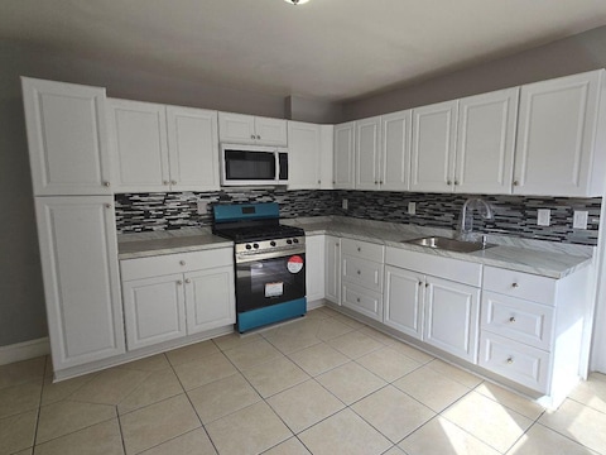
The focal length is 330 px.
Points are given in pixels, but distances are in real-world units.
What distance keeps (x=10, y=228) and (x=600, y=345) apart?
4511 mm

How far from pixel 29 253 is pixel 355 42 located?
300 centimetres

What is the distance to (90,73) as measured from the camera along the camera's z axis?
2.85 meters

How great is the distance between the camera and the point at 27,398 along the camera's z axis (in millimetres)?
2293

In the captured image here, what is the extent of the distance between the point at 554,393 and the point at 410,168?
1.96m

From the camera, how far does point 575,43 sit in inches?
83.9

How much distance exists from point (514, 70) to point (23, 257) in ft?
13.5

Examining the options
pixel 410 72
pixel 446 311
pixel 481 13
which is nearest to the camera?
pixel 481 13

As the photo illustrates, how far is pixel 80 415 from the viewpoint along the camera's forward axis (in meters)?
2.12

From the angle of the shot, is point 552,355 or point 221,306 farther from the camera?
point 221,306

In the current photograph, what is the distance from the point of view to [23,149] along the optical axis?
266 cm

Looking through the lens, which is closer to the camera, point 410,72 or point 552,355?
point 552,355

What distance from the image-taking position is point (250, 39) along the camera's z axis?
7.70ft

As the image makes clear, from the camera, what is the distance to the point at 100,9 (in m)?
1.99

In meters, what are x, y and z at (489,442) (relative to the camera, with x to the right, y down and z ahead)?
(1.02, 1.17, 1.74)

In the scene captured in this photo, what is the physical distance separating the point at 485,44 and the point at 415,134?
0.82m

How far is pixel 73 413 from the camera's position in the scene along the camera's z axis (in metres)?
2.13

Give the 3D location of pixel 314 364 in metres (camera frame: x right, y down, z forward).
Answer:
(0.10, 1.07, 2.58)

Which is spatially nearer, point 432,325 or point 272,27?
point 272,27

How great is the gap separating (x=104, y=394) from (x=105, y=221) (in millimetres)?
1179

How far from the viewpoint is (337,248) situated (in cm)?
348

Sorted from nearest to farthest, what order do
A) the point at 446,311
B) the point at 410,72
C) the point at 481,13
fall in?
the point at 481,13
the point at 446,311
the point at 410,72

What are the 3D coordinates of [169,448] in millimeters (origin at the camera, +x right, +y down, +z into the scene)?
(-709, 1184, 1824)
